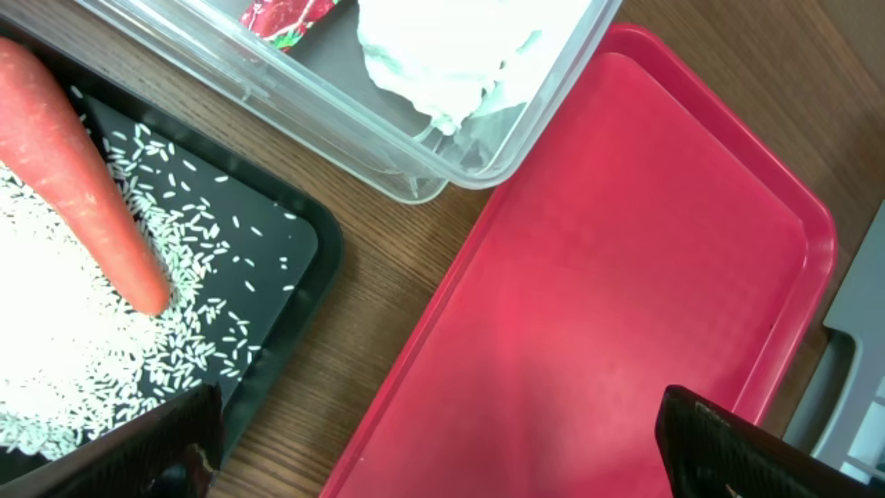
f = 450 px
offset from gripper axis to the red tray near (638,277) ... right 14 cm, down 9 cm
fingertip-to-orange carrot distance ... 20 cm
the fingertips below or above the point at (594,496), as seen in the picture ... above
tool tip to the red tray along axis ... 22 cm
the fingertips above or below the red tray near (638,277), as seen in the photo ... below
